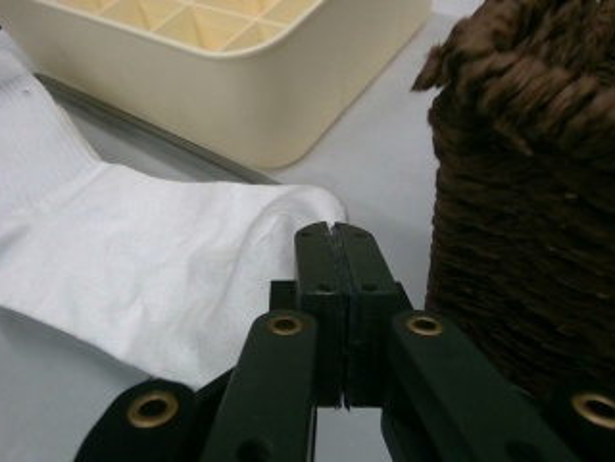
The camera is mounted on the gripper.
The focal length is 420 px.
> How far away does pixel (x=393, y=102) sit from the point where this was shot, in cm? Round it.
25 cm
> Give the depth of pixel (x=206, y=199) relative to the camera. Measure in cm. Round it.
19 cm
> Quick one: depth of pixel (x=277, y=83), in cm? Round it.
18 cm
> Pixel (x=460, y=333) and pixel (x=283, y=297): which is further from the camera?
pixel (x=283, y=297)
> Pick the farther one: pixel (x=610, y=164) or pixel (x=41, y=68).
pixel (x=41, y=68)
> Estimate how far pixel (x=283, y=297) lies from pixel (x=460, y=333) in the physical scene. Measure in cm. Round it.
4 cm
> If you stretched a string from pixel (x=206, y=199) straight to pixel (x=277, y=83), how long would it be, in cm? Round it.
6 cm
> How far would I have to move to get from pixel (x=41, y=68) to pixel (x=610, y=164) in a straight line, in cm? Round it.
38 cm
